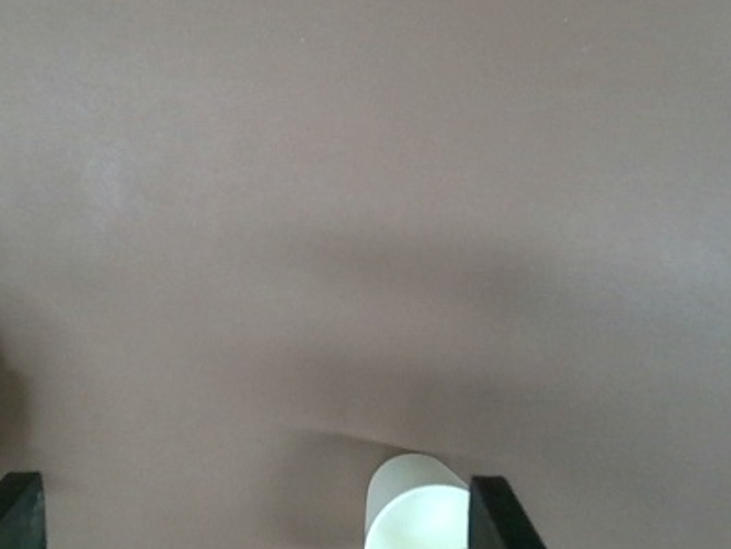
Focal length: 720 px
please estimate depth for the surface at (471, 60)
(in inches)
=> 17.7 inches
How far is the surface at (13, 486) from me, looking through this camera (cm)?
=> 13.9 centimeters
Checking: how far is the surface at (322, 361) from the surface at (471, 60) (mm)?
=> 210 millimeters
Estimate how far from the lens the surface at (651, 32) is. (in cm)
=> 46.0 centimeters
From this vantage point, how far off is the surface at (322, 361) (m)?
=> 0.457 meters
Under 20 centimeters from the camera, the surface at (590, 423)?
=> no
